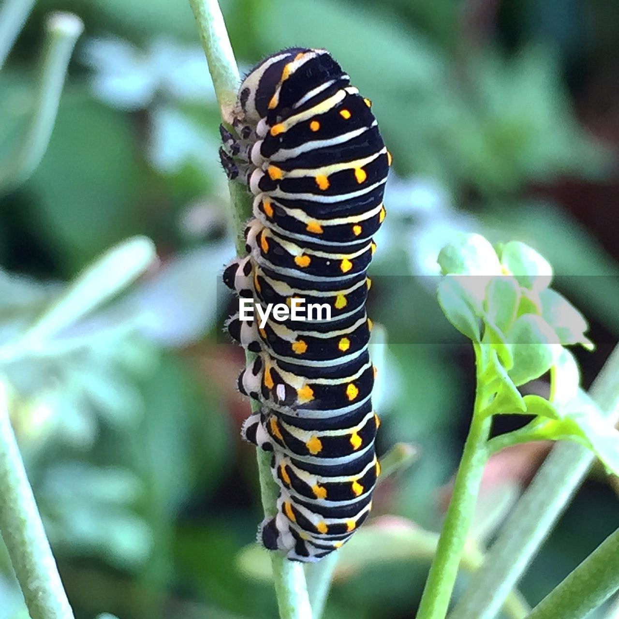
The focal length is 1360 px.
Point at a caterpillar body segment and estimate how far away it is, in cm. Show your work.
Location: (320, 271)
Endpoints: (298, 48), (317, 560)
Apparent size = √((317 - 298)² + (560 - 48)²) = 512 px
Real size ≈ 4.4 cm
Depth = focal length × real size / apparent size = 1360 × 4.4 / 512 = 11.7 cm
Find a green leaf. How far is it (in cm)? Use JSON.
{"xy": [531, 348], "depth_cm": 8.7}
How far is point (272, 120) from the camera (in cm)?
11.6
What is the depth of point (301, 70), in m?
0.117
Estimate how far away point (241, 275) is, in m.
0.116
